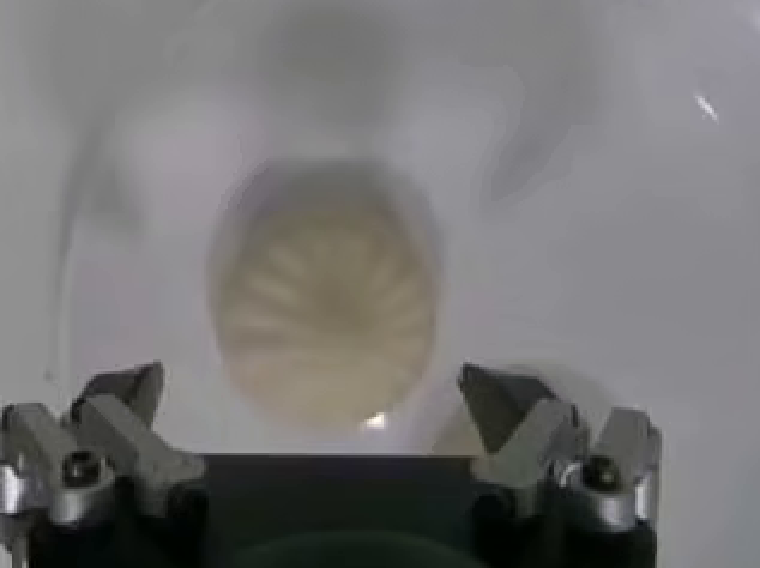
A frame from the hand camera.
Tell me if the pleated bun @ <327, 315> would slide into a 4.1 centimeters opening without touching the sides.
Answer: no
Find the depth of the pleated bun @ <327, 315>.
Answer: Measured from the camera, the pleated bun @ <327, 315> is 29 centimeters away.
